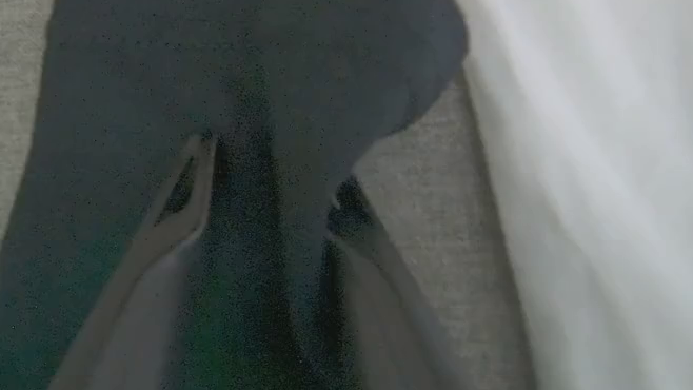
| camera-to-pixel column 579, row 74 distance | 0.105 metres |
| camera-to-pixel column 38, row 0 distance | 0.105 metres |
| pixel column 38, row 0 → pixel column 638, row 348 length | 0.139 metres |
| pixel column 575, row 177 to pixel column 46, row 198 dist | 0.103 metres |
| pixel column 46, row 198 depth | 0.099 metres |
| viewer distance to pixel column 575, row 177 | 0.104 metres |
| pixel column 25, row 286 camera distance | 0.097 metres |
